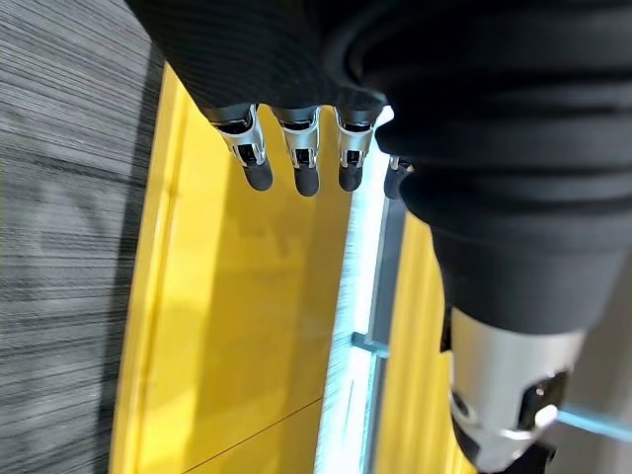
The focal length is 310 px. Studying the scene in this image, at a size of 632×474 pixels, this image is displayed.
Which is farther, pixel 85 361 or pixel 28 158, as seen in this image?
pixel 85 361

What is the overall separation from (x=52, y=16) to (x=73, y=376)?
49.7cm

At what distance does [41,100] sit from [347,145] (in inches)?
18.73

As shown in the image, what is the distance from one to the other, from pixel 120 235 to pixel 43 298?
129 millimetres

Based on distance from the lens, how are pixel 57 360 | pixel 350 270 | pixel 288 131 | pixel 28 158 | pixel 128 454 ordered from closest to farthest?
pixel 288 131 < pixel 128 454 < pixel 28 158 < pixel 57 360 < pixel 350 270

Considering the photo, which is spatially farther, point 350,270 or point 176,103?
point 350,270

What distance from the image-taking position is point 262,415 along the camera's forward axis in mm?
520

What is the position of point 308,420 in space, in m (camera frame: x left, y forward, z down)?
(0.028, 0.629, 0.337)

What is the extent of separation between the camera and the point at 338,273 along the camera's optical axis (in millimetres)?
658

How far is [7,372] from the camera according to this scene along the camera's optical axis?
0.40 m

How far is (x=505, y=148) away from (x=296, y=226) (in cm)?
49.6

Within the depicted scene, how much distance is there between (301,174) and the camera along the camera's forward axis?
0.17 meters

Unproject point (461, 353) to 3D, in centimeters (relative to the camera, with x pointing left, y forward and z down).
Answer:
(-3.3, 7.3, 2.3)

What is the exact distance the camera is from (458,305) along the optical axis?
0.226 ft

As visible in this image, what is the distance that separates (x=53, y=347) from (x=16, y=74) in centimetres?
35.9

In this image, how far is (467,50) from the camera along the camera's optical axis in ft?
0.15

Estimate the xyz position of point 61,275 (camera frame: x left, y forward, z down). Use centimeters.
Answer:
(36.7, 43.6, 2.9)

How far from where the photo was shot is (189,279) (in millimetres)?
386

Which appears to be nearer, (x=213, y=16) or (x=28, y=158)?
(x=213, y=16)

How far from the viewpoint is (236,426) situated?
1.565 feet

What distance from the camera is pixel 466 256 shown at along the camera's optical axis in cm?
6.1

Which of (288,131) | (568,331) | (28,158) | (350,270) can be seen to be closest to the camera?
(568,331)

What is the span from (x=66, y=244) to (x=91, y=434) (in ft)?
0.99
